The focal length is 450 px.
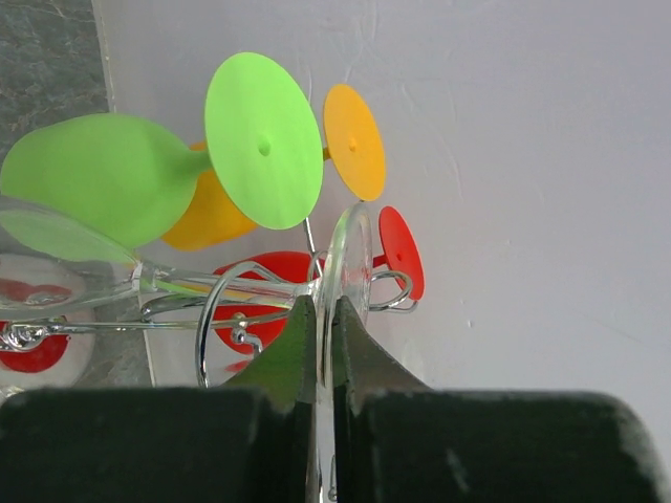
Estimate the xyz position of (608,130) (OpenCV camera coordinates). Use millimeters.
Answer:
(223, -99, 369)

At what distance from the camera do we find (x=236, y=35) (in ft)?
1.690

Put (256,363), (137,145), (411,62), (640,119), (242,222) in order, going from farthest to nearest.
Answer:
(411,62), (640,119), (242,222), (137,145), (256,363)

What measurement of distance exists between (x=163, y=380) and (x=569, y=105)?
513mm

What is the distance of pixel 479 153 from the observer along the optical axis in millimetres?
412

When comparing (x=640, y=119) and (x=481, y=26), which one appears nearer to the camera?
(x=640, y=119)

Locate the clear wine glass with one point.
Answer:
[68, 275]

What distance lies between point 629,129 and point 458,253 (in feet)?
0.552

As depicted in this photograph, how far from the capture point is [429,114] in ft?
1.409

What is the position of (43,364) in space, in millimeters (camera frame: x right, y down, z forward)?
(-266, 103, 407)

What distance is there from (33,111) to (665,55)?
570 mm

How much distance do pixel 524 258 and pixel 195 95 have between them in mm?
409

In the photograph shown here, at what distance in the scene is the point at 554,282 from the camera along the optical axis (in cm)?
39.0

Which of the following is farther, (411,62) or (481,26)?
(411,62)

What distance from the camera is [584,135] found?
14.84 inches

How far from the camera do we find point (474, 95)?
0.412 metres

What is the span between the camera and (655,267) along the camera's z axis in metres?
0.359

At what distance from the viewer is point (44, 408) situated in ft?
0.109
